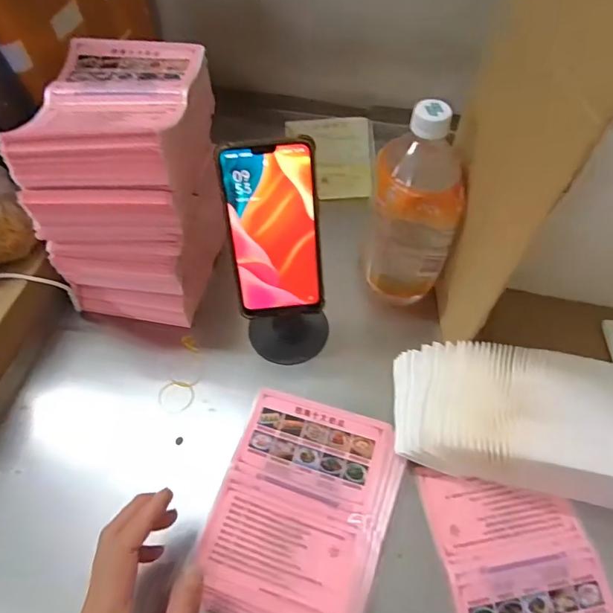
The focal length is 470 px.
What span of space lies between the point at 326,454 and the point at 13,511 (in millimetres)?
276

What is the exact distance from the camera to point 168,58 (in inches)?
17.05

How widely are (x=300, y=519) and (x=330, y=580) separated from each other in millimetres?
49

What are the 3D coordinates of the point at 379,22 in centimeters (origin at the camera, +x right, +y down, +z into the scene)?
(8.8, -34.5, 57.4)

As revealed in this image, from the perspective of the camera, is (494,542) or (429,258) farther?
(429,258)

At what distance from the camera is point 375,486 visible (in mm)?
397

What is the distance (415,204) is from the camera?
0.401 m

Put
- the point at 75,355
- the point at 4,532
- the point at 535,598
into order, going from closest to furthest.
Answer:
the point at 535,598 < the point at 4,532 < the point at 75,355

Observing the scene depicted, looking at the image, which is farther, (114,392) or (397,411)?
(114,392)

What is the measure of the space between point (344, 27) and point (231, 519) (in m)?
0.572

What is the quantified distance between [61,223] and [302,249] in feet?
0.686

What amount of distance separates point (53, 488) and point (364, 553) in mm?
290

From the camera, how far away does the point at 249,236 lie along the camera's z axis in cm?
39.5

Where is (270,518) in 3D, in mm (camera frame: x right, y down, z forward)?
(-29, 171, 384)

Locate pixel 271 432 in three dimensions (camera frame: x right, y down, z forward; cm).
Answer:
(-3.1, 11.2, 42.0)

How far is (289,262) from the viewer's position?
1.354 ft

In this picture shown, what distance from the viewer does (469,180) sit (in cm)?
41.1

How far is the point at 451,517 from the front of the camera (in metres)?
0.395

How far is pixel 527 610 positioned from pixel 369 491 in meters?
0.142

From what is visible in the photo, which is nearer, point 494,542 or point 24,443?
point 494,542

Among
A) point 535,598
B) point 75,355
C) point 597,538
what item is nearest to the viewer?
point 535,598

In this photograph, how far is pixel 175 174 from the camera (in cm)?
37.7

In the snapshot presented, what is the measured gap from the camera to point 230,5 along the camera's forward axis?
2.031 feet
